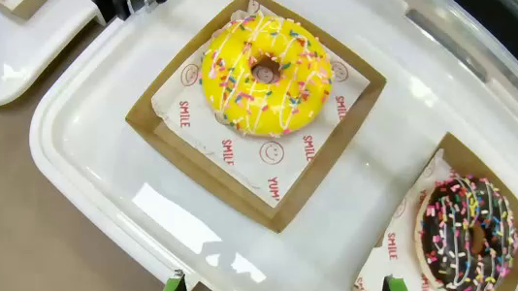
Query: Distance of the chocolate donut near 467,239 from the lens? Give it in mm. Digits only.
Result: 226
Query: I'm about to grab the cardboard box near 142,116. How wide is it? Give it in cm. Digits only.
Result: 13.5
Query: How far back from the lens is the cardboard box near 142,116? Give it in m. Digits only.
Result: 0.228
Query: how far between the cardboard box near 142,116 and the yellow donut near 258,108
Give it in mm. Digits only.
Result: 81
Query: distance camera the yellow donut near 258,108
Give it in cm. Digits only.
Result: 22.8
